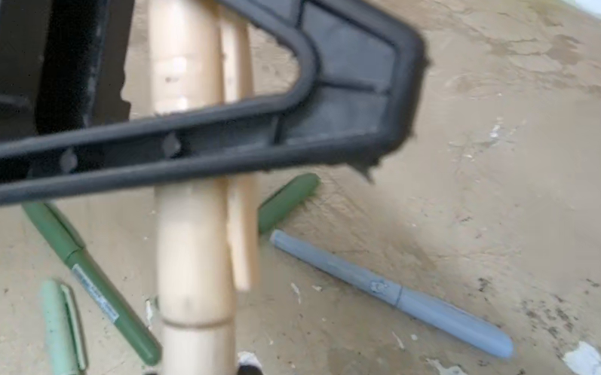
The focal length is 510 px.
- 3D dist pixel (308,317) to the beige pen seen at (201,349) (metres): 0.22
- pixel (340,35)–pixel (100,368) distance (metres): 0.26
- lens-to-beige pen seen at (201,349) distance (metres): 0.09
